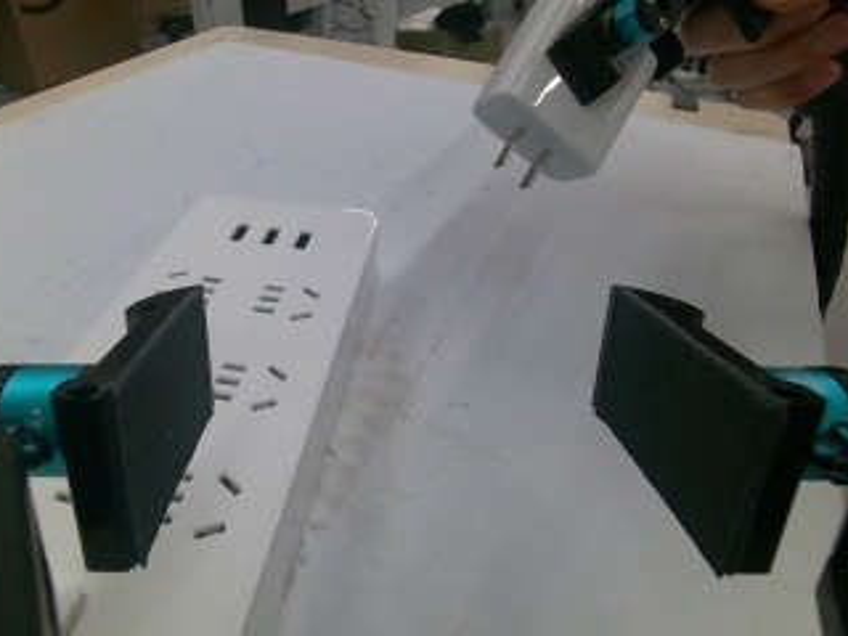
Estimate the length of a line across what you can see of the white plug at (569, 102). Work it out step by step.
Actual size ~ 4.6 cm
Edges: (502, 62), (618, 132)
Size in pixels = sqrt((618 - 502)**2 + (132 - 62)**2) = 135 px
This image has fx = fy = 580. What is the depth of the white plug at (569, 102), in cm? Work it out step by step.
Depth = focal length * actual size / size in pixels = 580 * 4.6 / 135 = 19.8 cm
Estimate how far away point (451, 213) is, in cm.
32.0
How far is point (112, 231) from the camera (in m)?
0.302
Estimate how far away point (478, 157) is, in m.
0.372
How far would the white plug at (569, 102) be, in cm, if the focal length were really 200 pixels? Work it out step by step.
Depth = focal length * actual size / size in pixels = 200 * 4.6 / 135 = 6.8 cm
